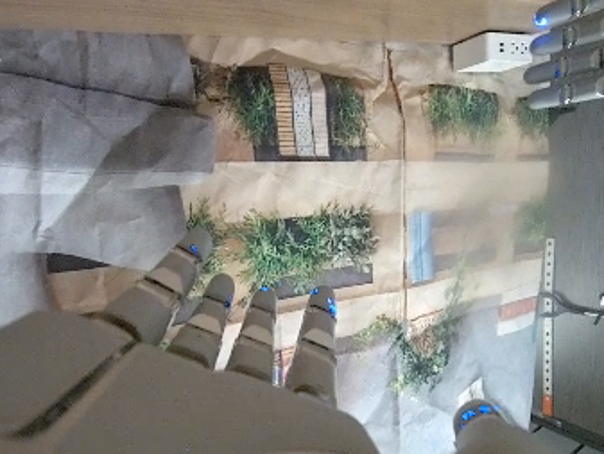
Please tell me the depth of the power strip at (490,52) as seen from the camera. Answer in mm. That's 760 millimeters.
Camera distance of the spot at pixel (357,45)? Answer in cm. Roughly 67.8 centimeters from the viewpoint.
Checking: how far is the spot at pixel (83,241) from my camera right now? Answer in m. 0.476 meters.
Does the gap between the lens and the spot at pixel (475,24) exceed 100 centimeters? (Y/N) N.
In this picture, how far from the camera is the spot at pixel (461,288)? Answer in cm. About 79.9 centimeters from the camera.
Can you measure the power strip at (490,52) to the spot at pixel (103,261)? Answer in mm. About 712 millimeters, straight-line.
